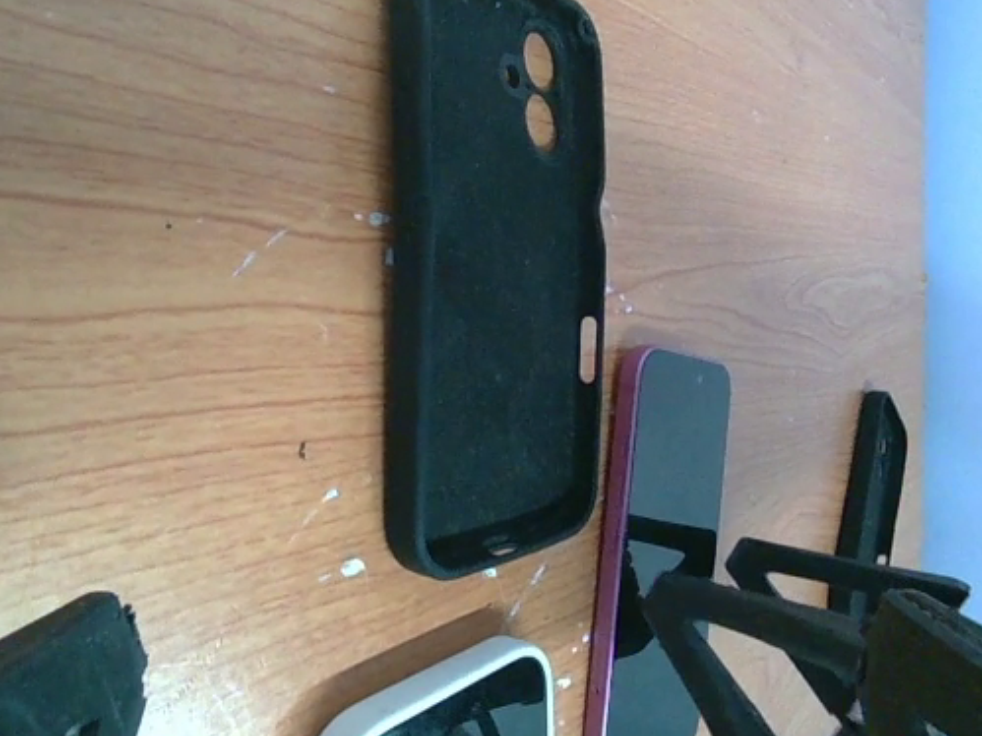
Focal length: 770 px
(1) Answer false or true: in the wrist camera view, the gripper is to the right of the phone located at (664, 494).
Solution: False.
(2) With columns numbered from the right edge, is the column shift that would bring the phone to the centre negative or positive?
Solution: Positive.
